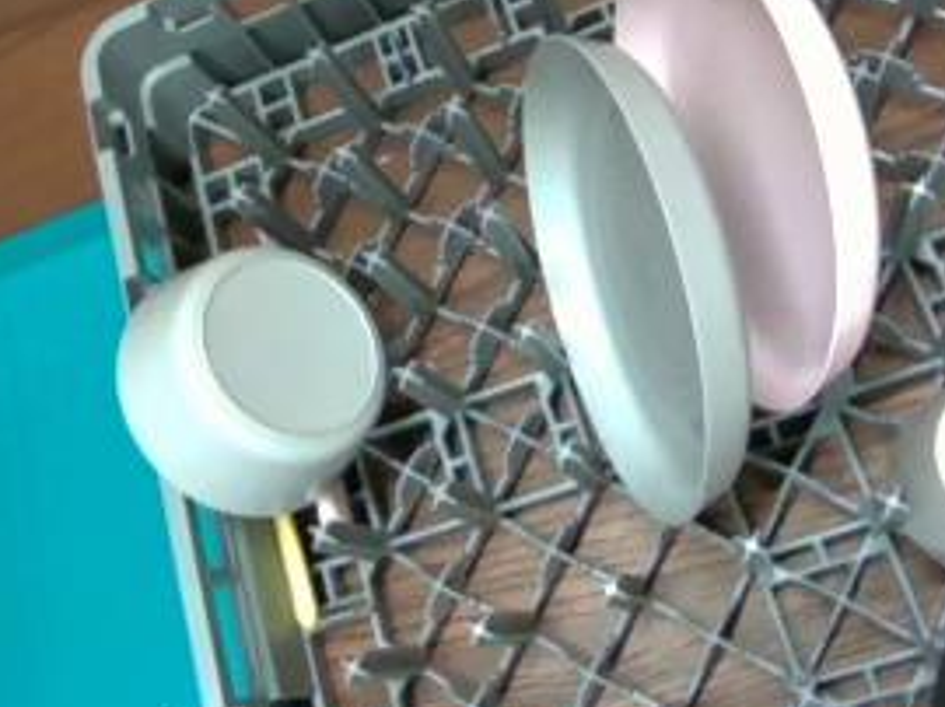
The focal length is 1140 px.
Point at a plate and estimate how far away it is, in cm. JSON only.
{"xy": [726, 29], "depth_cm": 42.2}
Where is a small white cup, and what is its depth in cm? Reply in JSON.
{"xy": [250, 362], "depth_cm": 46.2}
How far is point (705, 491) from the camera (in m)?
0.36
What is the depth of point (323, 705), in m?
0.51
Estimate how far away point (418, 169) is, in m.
0.58
